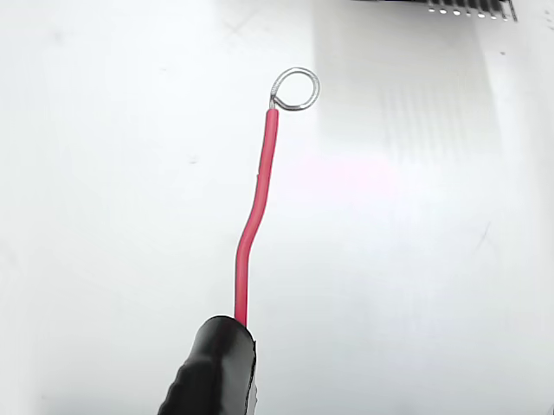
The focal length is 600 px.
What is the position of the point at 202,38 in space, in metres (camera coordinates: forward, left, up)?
(0.294, 0.047, 0.089)

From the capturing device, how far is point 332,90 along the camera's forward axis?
0.281 meters

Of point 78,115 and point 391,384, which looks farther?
point 78,115

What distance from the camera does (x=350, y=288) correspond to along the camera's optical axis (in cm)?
24.6

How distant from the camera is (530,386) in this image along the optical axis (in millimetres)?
228

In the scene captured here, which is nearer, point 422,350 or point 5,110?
point 422,350

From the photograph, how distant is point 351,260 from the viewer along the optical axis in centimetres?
25.0

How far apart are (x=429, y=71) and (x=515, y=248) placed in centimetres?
9.9

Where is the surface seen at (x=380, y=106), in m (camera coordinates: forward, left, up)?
(0.278, -0.041, 0.049)

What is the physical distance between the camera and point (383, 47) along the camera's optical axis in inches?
11.48

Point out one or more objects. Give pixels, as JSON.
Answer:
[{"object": "ring terminal", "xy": [296, 89]}, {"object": "red wire", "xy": [255, 216]}]

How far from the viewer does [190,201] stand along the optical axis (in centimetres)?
26.0

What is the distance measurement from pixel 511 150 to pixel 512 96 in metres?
0.032

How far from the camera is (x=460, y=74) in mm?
285

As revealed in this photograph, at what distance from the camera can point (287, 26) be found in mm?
296

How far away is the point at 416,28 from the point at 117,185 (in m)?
0.172

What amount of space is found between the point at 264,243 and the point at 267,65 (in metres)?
0.092
